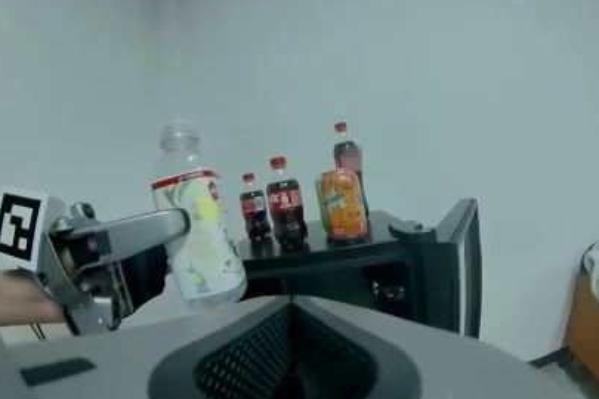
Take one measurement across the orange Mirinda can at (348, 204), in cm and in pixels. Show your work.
True size ~ 6.0 cm
Edges: (324, 208), (362, 202)
Size in pixels = sqrt((362 - 324)**2 + (208 - 202)**2) = 38 px
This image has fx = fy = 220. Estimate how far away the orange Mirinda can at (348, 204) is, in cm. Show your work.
Distance from the camera = focal length * true size / size in pixels = 220 * 6.0 / 38 = 34.7 cm
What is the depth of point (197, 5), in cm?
99.5
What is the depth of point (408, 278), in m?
0.31
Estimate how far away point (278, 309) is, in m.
0.09
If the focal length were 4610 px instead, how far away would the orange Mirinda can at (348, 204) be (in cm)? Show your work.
Distance from the camera = focal length * true size / size in pixels = 4610 * 6.0 / 38 = 727.9 cm
